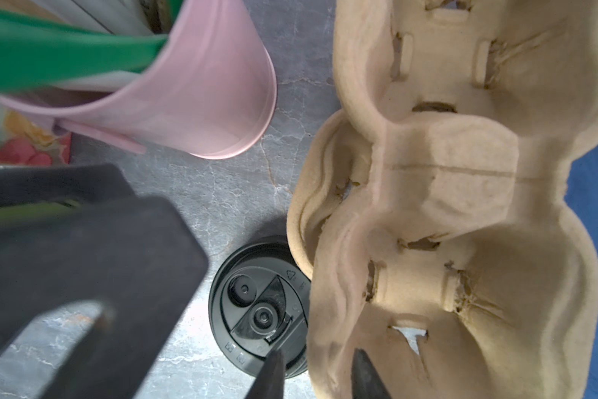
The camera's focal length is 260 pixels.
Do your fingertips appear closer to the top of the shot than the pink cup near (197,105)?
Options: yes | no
no
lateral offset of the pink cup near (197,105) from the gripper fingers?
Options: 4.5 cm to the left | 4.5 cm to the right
4.5 cm to the left
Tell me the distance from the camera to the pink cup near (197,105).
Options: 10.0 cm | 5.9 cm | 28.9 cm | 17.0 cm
10.0 cm
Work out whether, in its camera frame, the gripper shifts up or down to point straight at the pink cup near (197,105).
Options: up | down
up
